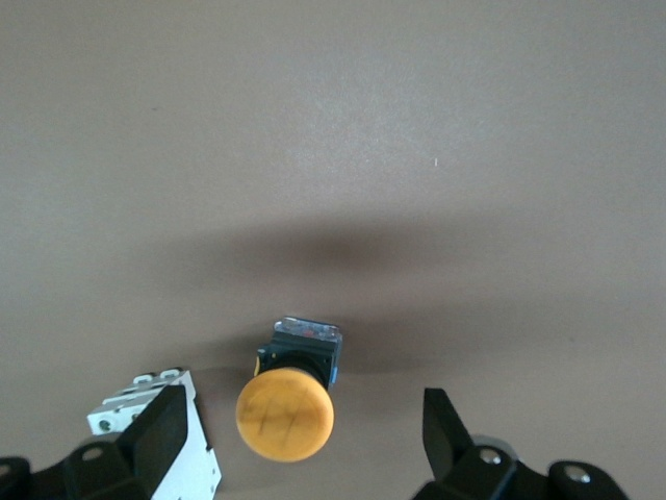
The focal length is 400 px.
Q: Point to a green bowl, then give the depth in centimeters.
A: The camera can't see the green bowl from here.
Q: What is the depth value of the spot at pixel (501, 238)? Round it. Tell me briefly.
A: 22 cm or so.
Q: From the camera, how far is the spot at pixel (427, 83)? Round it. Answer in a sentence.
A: That's 21 cm.
